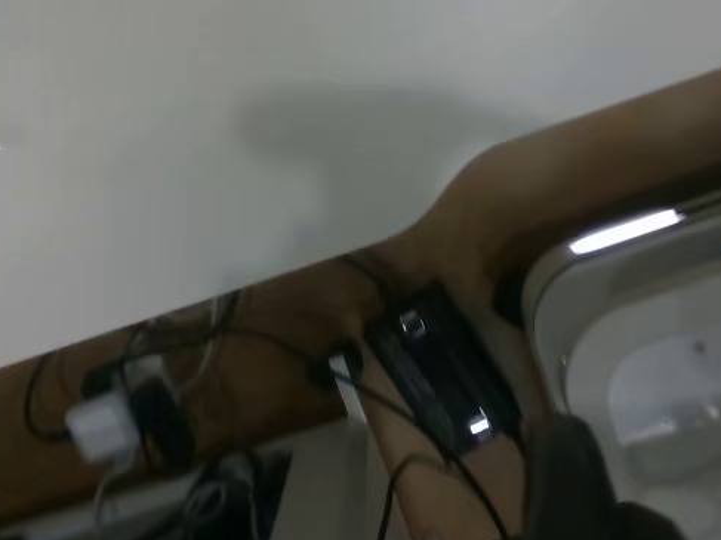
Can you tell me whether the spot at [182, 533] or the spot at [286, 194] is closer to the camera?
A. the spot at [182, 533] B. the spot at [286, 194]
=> B
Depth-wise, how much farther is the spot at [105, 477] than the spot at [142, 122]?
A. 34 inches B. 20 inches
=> A
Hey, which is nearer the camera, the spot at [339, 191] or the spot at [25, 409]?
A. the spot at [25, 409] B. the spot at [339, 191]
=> B
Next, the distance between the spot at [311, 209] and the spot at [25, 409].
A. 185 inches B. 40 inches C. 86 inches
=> B
